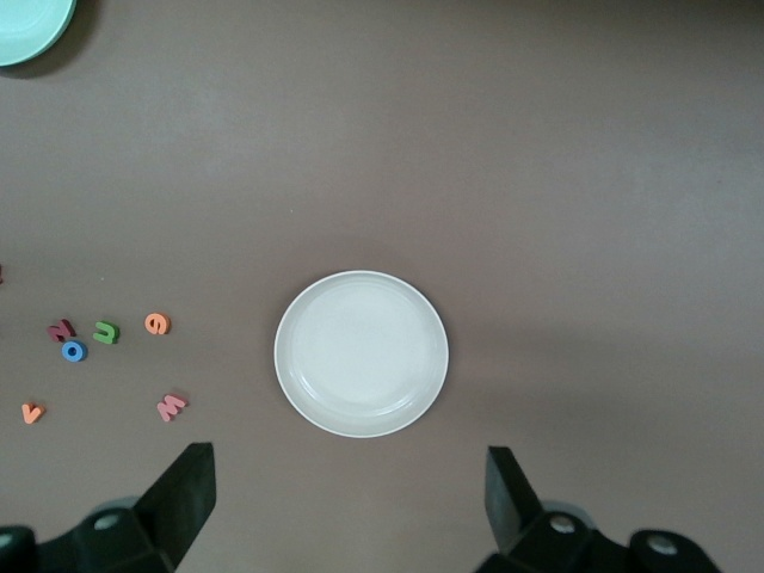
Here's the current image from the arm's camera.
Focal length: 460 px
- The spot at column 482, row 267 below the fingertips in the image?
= no
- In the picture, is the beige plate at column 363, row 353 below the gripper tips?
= no
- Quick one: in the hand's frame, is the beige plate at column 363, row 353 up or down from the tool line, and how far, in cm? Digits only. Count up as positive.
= -6.1
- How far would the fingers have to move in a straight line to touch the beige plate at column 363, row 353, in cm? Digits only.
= 38.2
